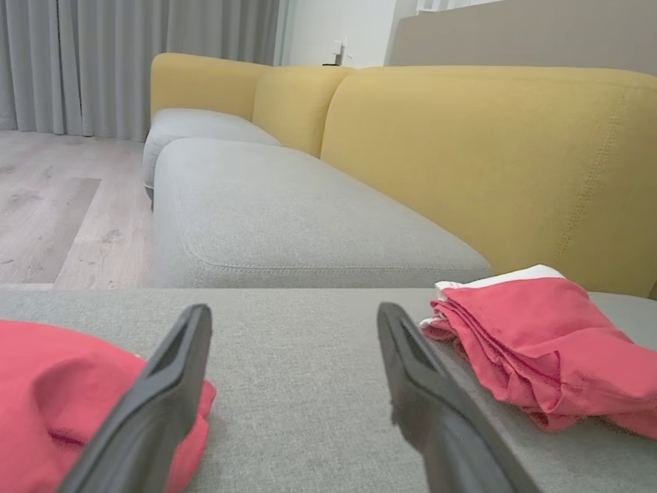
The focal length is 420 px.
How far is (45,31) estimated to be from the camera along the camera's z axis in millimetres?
2860

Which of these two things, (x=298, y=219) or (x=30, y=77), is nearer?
(x=298, y=219)

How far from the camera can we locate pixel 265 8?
338.7 centimetres

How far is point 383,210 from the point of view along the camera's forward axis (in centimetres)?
85.4

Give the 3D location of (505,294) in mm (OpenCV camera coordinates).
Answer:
(137, 38, 334)

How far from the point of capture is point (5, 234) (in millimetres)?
1280

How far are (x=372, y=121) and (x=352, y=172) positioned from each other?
17.5 centimetres

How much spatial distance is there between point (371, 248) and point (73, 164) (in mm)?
2233

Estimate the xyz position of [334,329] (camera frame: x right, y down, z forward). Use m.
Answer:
(0.005, 0.071, 0.350)

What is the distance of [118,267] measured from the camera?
118.6cm

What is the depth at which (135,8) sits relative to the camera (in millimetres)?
3039

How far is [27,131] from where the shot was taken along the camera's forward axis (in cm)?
298.8

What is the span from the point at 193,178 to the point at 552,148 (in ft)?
2.247

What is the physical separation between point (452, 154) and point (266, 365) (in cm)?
79.3

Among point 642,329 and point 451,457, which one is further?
point 642,329

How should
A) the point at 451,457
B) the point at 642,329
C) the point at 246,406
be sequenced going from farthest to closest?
the point at 642,329
the point at 246,406
the point at 451,457

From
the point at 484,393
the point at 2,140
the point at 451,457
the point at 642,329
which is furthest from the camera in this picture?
the point at 2,140

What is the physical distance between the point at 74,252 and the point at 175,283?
0.866 meters

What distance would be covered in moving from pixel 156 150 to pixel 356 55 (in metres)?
1.081

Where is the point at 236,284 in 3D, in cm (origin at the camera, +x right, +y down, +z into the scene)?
(-12.4, 5.2, 55.5)

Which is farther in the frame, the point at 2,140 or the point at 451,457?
the point at 2,140

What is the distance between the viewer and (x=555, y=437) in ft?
0.860

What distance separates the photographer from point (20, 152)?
2.364 meters
